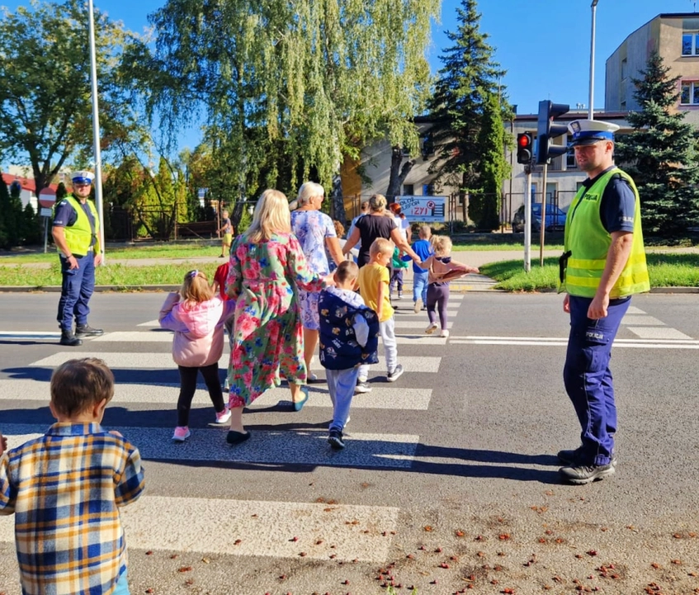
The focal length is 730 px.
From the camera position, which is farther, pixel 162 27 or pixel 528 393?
pixel 162 27

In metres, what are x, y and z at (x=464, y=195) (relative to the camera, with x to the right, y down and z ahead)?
(6.03, -5.35, 38.09)

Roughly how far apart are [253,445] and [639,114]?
28.7 m

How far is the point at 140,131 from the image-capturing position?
39.4 m

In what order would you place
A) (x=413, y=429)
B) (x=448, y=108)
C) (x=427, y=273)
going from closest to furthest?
(x=413, y=429) < (x=427, y=273) < (x=448, y=108)

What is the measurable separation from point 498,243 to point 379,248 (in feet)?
86.3

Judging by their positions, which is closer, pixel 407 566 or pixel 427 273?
pixel 407 566

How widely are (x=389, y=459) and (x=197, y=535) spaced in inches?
58.8

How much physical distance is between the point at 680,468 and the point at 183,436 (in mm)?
3335

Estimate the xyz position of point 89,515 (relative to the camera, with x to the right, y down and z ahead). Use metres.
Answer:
(-0.83, 0.69, 2.31)

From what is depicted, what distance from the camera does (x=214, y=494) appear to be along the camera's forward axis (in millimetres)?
4238

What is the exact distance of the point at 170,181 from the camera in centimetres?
4406

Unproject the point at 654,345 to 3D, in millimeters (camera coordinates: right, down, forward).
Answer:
(3573, 555, 8484)

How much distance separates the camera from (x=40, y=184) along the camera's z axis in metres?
39.9

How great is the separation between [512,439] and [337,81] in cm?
2486

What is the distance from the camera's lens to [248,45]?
26.8m

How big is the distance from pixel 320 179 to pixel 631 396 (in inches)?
972

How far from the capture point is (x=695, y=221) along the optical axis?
27.9m

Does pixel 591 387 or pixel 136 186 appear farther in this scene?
pixel 136 186

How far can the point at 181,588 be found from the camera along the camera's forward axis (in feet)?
10.4

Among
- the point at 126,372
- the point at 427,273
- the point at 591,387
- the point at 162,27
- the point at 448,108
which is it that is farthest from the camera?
the point at 448,108

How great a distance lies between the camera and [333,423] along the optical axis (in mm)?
5004

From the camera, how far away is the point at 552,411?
5.80 m
